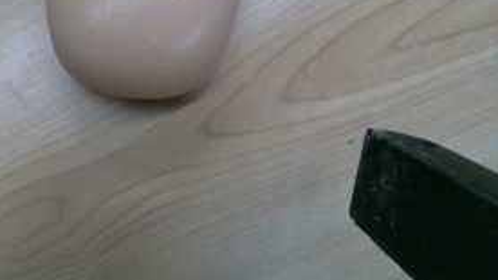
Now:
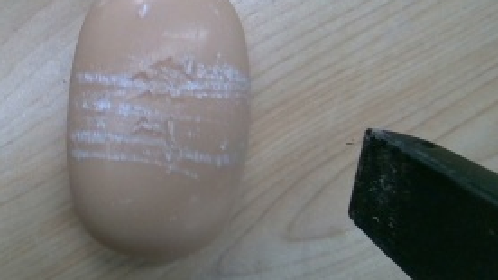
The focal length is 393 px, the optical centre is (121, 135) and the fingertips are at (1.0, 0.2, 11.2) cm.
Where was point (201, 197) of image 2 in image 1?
[188, 17]
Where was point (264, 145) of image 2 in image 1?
out of view
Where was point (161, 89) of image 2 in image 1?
out of view
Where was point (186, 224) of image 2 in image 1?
[170, 46]
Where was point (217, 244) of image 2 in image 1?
[206, 102]
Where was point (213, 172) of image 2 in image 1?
out of view
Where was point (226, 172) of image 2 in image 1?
out of view
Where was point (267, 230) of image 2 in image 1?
[264, 87]
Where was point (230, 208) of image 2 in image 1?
[222, 50]
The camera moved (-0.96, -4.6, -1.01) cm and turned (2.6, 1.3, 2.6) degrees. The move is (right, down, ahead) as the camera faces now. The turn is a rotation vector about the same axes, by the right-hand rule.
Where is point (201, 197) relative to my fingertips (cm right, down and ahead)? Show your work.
Match in image 1: (188, 17)
Lens distortion: small
Corrected for the turn = (188, 17) rotated by (-2.6, -1.3, -2.6) degrees = (173, 34)
Shift in y = 34 - 197 = -163 px
Pixels from centre = 34 - 135 = -101 px
Depth = (focal length · move down - pixels from centre · move ahead) / shift = (393 · (-4.6) - (-101) · (-1.01)) / (-163) = (-1807.8 - 102.01) / (-163) = -1909.81 / (-163) = 11.7 cm
Right of the camera = (x - centre x) · depth / focal length = (201 - 121) · 11.7 / 393 = 2.4 cm
Down from the camera = (y - centre y) · depth / focal length = (197 - 135) · 11.7 / 393 = 1.8 cm
From the fingertips = (right, down, depth) - fingertips = (2.4, 1.8, 11.7) - (1.0, 0.2, 11.2) = (1.4, 1.6, 0.5) cm
Between the fingers? maybe
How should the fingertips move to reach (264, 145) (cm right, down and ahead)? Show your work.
Match in image 1: out of view, so can't triangulate
Estimated depth ≈ 14.2 cm
Right of the camera = (x - centre x) · depth / focal length = (264 - 121) · 14.2 / 393 = 5.2 cm
Down from the camera = (y - centre y) · depth / focal length = (145 - 135) · 14.2 / 393 = 0.4 cm
From the fingertips = (right, down, depth) - fingertips = (5.2, 0.4, 14.2) - (1.0, 0.2, 11.2) = (4.2, 0.2, 3.0) cm
Between the fingers? no
